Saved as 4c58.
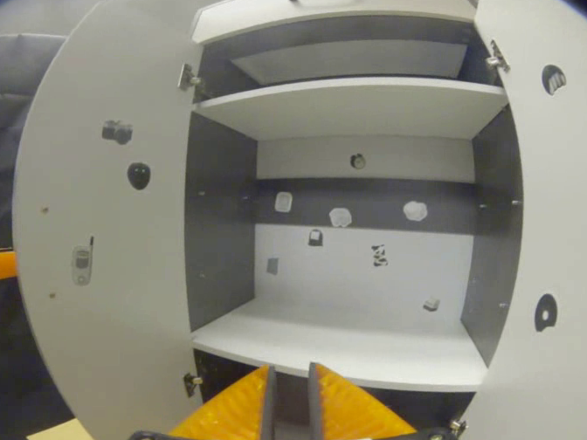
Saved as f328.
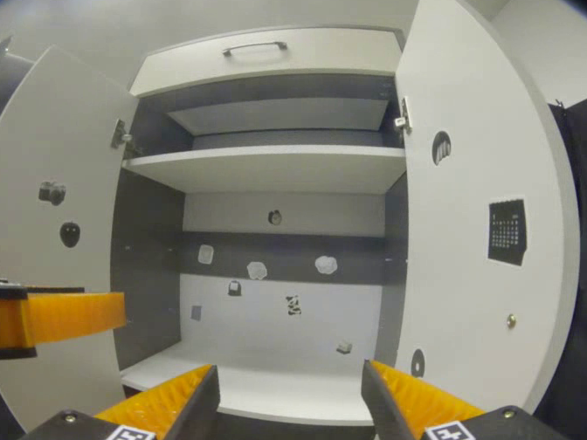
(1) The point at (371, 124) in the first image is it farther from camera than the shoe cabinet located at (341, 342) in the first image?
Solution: yes
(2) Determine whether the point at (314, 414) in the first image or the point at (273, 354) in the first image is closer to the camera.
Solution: point at (314, 414) in the first image
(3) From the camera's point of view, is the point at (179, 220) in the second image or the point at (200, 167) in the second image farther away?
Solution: point at (179, 220) in the second image
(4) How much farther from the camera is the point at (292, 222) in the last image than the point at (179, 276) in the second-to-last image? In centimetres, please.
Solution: 27.0
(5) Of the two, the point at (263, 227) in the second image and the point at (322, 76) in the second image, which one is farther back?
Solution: point at (263, 227) in the second image
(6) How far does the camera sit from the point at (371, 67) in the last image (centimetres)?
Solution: 37.5
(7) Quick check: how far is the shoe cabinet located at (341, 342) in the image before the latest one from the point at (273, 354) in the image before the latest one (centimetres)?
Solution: 12.1
